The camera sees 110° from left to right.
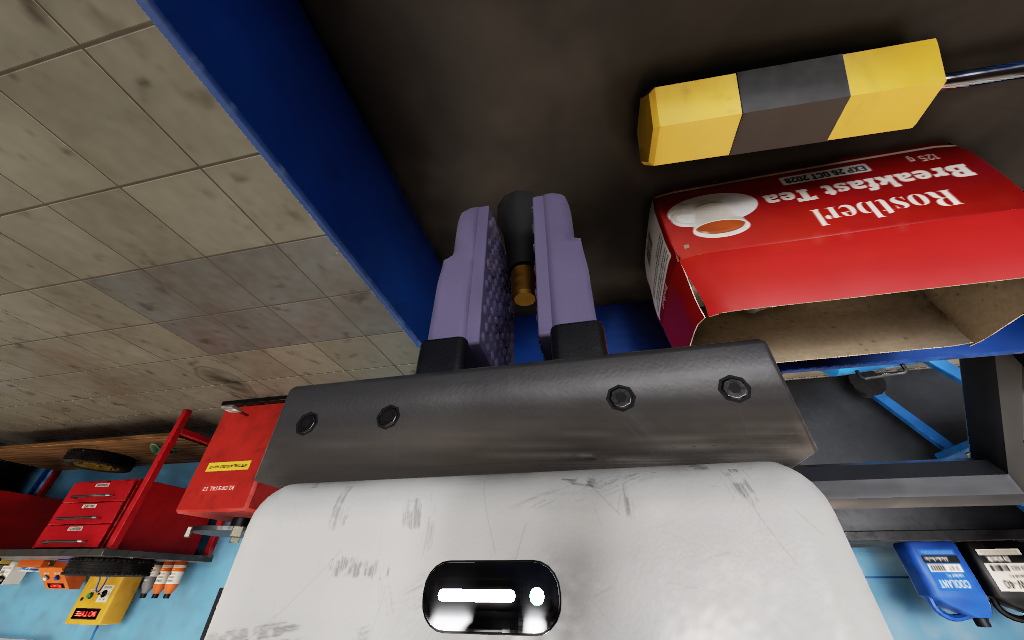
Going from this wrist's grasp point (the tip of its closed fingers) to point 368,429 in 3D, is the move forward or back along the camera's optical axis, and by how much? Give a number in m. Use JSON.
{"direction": "back", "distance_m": 0.060}

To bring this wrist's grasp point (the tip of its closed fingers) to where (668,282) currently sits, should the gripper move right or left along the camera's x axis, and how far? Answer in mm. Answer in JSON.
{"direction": "right", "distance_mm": 75}

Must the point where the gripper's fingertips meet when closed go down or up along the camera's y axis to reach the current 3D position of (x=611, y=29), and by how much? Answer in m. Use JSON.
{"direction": "up", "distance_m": 0.084}

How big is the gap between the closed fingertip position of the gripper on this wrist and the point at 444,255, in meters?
0.117

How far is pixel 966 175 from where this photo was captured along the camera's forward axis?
0.517ft

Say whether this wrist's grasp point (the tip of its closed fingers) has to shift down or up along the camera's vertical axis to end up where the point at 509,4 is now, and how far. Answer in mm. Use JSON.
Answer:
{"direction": "up", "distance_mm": 89}

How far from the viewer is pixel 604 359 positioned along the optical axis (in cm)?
6.7

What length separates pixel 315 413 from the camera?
0.074m

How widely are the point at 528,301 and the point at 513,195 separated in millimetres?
43

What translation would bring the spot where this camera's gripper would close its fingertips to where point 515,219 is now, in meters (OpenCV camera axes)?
(-0.002, -0.009, -0.001)

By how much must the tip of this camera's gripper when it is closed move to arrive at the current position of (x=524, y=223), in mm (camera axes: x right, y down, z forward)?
(1, -7, -2)

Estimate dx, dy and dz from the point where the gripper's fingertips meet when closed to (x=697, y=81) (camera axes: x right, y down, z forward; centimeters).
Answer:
(6.8, -6.6, 1.2)

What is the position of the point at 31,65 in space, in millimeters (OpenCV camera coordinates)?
(-1122, -594, 849)

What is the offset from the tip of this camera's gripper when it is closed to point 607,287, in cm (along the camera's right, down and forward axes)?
(6.4, 0.3, 13.0)

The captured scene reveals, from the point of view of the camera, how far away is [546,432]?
6.1 centimetres

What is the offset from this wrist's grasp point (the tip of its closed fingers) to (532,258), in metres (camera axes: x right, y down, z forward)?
(0.003, 0.006, -0.009)

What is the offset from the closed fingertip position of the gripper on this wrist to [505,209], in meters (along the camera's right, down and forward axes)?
(-0.006, -0.013, 0.002)

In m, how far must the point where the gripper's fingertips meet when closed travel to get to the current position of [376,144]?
0.103
